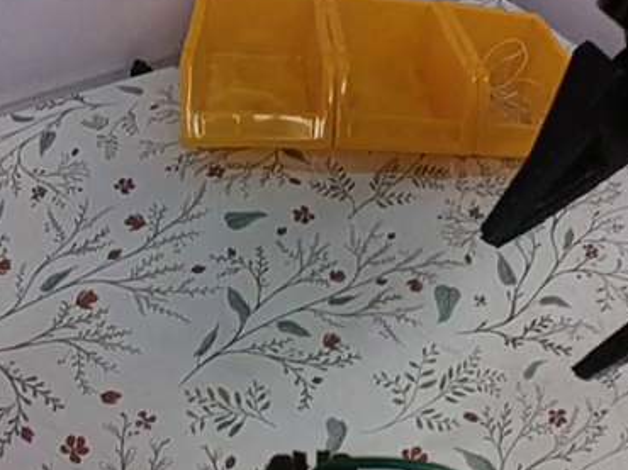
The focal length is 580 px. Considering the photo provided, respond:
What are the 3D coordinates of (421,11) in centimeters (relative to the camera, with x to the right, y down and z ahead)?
(10.8, -22.2, 54.0)

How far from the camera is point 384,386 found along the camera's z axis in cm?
35.5

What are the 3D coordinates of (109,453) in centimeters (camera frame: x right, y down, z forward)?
(-11.6, 12.8, 30.4)

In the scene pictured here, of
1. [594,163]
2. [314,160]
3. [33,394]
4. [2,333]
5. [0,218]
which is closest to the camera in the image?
[594,163]

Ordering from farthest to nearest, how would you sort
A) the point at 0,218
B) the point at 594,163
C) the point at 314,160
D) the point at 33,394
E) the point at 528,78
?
the point at 528,78
the point at 314,160
the point at 0,218
the point at 33,394
the point at 594,163

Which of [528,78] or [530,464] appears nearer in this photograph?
[530,464]

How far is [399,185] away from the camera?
0.475 m

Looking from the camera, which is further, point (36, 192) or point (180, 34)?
point (180, 34)

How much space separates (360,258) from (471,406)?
0.133 metres

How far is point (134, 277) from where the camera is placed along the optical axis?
1.264ft

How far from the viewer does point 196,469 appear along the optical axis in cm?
30.7

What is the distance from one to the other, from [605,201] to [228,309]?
1.170 feet

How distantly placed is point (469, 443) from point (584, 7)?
645 mm

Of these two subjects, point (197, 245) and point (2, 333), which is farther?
point (197, 245)

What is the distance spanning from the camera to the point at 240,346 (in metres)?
0.362

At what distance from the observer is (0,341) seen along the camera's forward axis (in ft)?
1.103

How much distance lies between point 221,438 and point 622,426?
265 mm

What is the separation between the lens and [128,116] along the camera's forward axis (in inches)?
19.37

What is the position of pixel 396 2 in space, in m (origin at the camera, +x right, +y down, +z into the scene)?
(0.082, -0.227, 0.532)

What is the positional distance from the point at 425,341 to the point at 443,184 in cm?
15.7

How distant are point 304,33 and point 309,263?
10.18 inches

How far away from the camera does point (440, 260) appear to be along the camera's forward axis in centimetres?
42.8

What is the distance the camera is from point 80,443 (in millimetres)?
304
